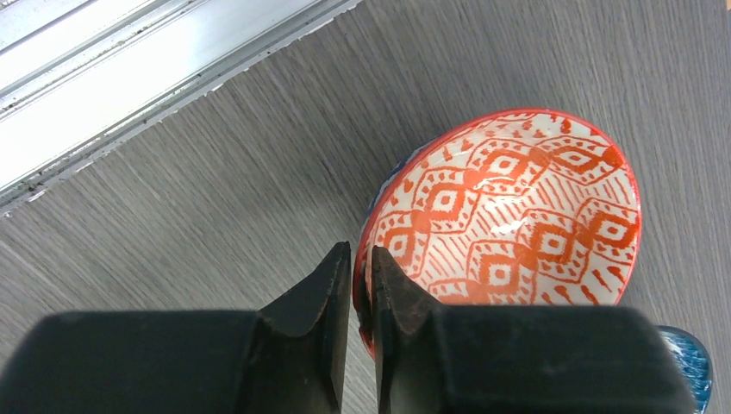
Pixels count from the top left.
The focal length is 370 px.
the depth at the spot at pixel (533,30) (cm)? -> The depth is 16.9 centimetres.
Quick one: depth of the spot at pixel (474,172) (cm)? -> Estimated at 14.8 centimetres.
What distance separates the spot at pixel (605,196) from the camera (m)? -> 0.145 metres.
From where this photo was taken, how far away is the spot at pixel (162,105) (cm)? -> 14.6 centimetres.
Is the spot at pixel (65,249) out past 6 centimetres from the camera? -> Yes
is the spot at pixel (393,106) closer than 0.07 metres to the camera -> No
